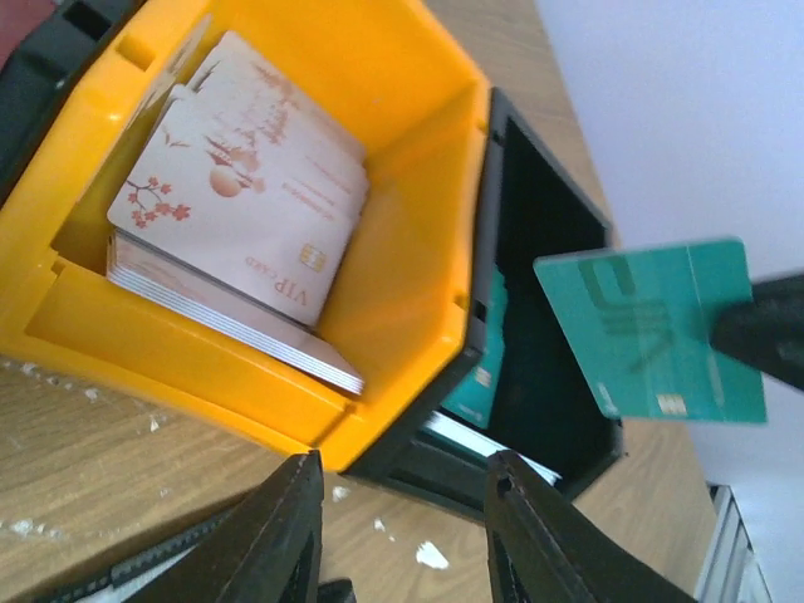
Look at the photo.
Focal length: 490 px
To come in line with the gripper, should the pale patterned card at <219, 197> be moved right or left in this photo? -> right
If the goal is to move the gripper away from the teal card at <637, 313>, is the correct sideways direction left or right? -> left
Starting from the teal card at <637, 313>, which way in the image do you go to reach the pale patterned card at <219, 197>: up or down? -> up
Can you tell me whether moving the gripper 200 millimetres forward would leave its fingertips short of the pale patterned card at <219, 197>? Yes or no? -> no
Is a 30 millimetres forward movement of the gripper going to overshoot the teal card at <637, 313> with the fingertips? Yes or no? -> no
